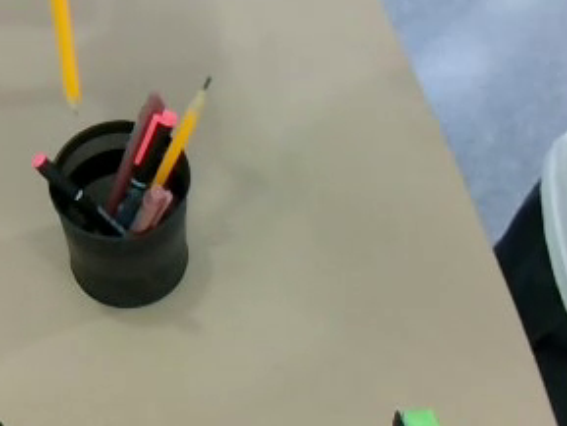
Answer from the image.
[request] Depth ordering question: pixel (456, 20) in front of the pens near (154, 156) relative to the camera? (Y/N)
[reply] N
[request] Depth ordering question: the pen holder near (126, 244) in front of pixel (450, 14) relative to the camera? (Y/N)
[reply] Y
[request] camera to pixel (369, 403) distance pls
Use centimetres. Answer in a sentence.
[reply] Along the camera's viewing axis, pixel (369, 403) is 45.5 centimetres out.
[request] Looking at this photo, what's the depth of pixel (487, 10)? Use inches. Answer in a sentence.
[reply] Pixel (487, 10) sits 83.5 inches from the camera.
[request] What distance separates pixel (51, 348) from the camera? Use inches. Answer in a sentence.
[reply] Pixel (51, 348) sits 17.5 inches from the camera.
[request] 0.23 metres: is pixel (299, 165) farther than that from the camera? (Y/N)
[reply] Y
